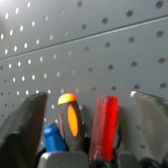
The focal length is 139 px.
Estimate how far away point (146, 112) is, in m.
0.087
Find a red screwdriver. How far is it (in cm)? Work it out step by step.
Position in the image: (104, 122)
Edge pixels: (92, 128), (115, 131)
Size in the image = √((115 - 92)² + (131 - 128)²) = 23 px
Actual size ≈ 2.3 cm
Depth = focal length · actual size / size in the image = 139 · 2.3 / 23 = 13.9 cm
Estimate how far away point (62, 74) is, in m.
0.188
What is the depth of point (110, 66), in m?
0.152
